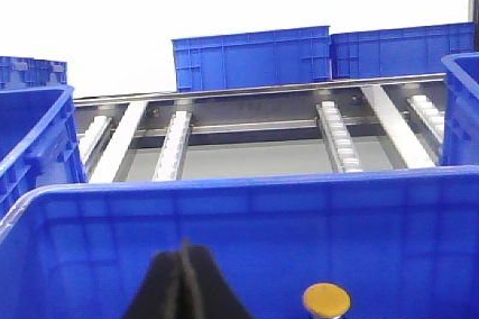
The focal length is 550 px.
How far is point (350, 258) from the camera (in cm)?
51.7
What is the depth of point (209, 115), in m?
1.203
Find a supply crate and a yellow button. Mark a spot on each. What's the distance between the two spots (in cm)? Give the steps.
Supply crate: pixel (0, 144), depth ≈ 88.9 cm
Yellow button: pixel (326, 301), depth ≈ 46.8 cm
Gap across the image ≈ 42.5 cm
Depth gap = 88.9 − 46.8 = 42.1 cm
Distance = √(gap across the image² + depth gap²) = √(42.5² + 42.1²) = 59.8 cm
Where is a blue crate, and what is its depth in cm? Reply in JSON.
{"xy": [410, 51], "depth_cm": 185.5}
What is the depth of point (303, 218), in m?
0.505
